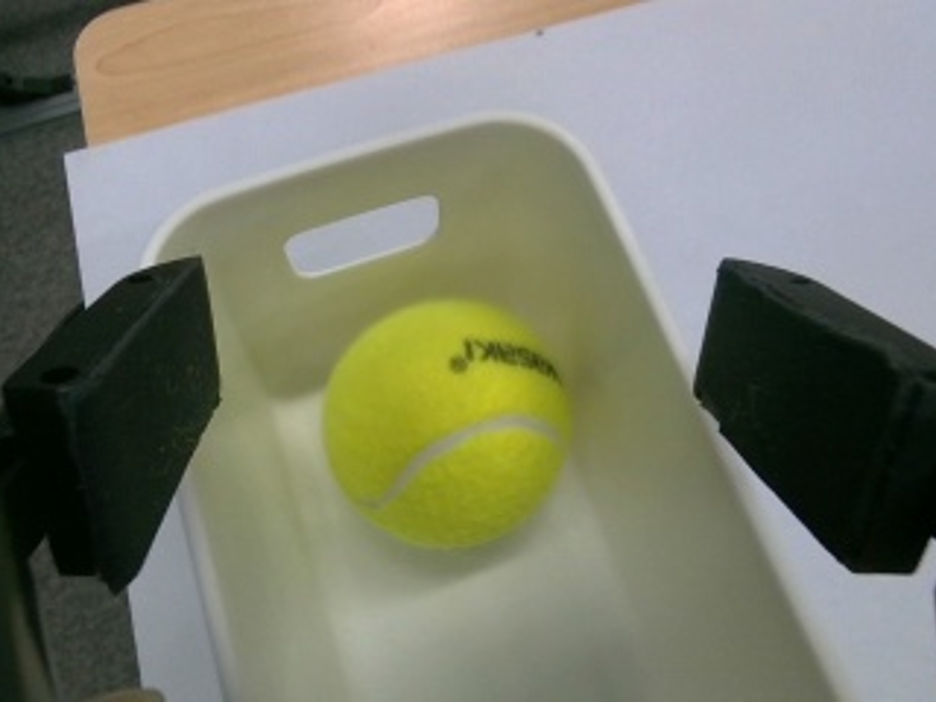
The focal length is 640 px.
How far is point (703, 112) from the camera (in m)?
0.252
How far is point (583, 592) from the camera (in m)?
0.188
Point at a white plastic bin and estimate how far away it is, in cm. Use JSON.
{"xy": [621, 606], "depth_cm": 18.4}
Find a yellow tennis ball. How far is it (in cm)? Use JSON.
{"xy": [446, 402], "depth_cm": 14.6}
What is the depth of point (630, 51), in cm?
26.4
